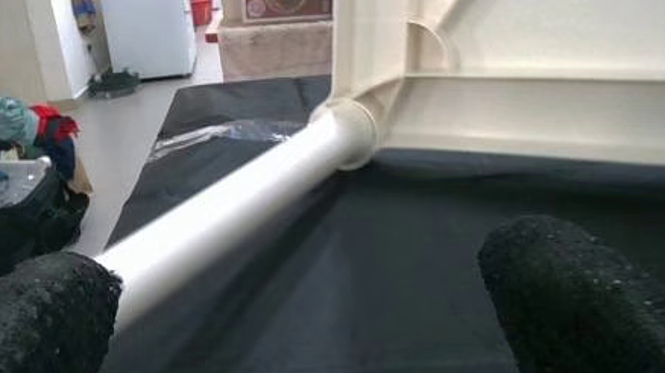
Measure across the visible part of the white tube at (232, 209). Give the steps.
True size ≈ 3.3 cm
Edge pixels: (215, 184), (249, 232)
Size in pixels = √((249 − 215)² + (232 − 184)²) = 59 px
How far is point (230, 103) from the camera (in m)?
0.653
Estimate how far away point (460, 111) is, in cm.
42.8
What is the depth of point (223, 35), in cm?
115.6
